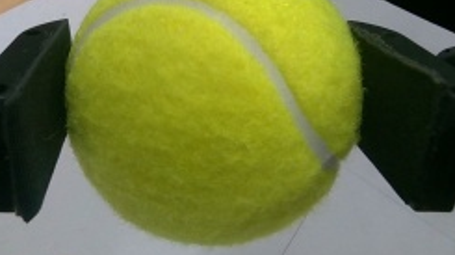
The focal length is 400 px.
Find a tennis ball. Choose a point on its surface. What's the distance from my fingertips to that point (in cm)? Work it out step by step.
Where the fingertips would meet: pixel (197, 66), depth ~ 10.8 cm
Tennis ball: pixel (214, 92), depth ~ 7.8 cm
Ahead = object depth - fingertip depth = 7.8 - 10.8 = -3.0 cm
Right of the fingertips ~ 0.2 cm
Down from the fingertips ~ 0.6 cm
Straight-line distance = sqrt(ahead**2 + right**2 + down**2) = sqrt((-3.0)**2 + 0.2**2 + 0.6**2) = 3.1 cm
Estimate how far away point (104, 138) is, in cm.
8.8
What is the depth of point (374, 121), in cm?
9.7
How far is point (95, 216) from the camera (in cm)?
24.5
